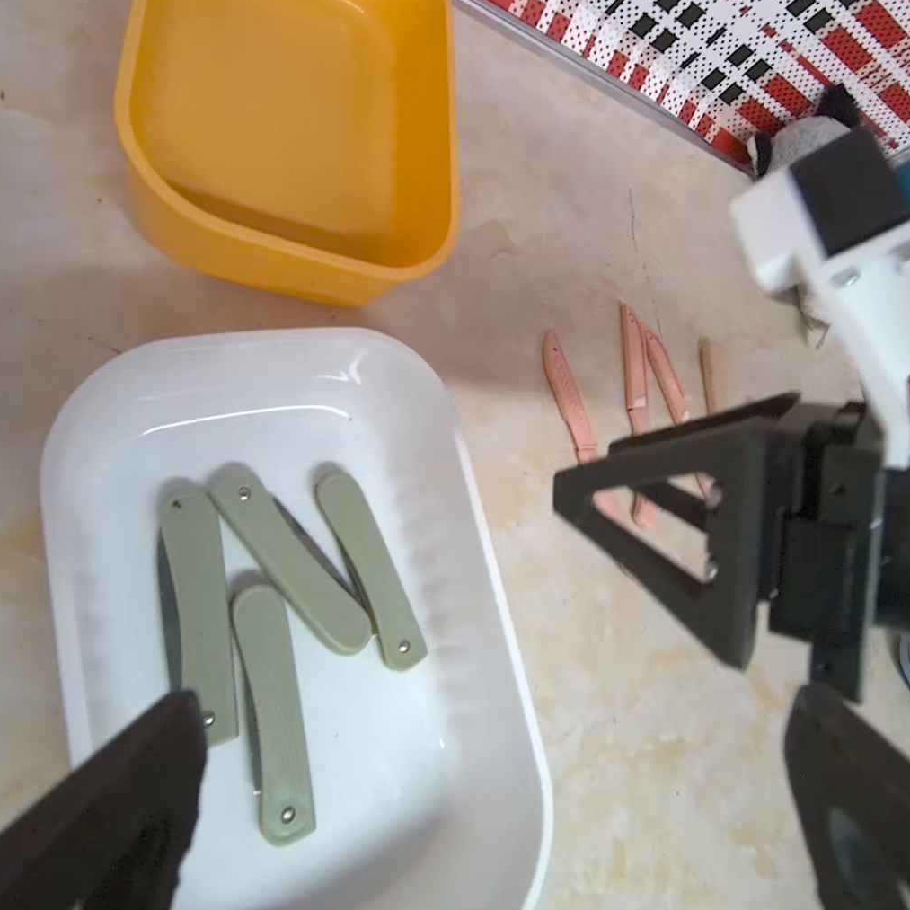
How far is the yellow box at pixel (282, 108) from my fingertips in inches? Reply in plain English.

The gap from the gripper tips to the yellow box at pixel (282, 108) is around 14.1in.

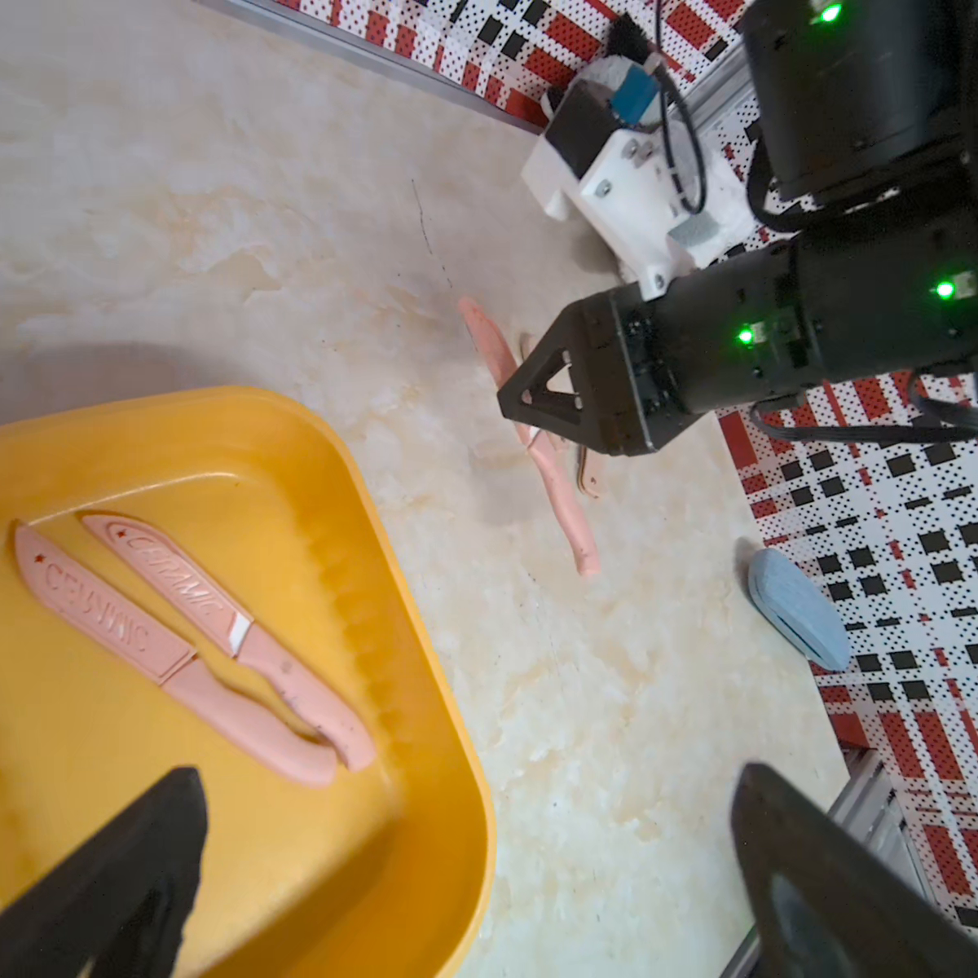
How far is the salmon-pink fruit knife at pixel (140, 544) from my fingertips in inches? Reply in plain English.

The gap from the gripper tips to the salmon-pink fruit knife at pixel (140, 544) is around 8.6in.

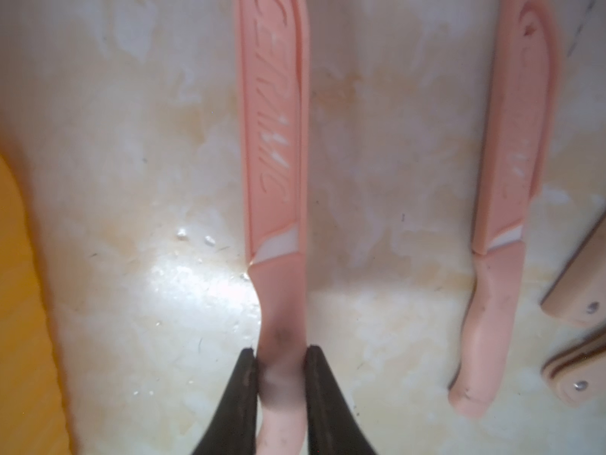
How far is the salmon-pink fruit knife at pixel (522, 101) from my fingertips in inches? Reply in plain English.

The gap from the gripper tips to the salmon-pink fruit knife at pixel (522, 101) is around 5.0in.

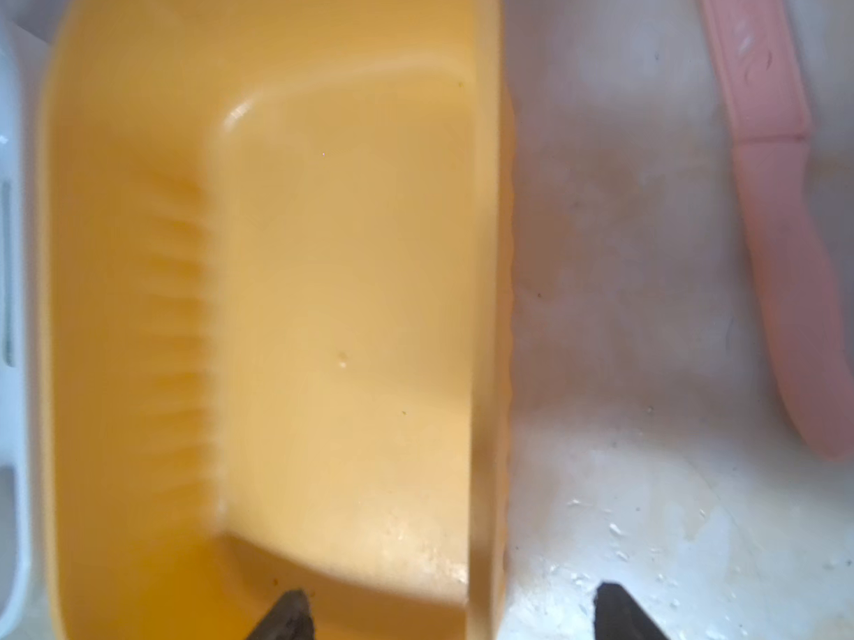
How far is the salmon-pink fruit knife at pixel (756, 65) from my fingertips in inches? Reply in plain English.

The gap from the gripper tips to the salmon-pink fruit knife at pixel (756, 65) is around 6.7in.

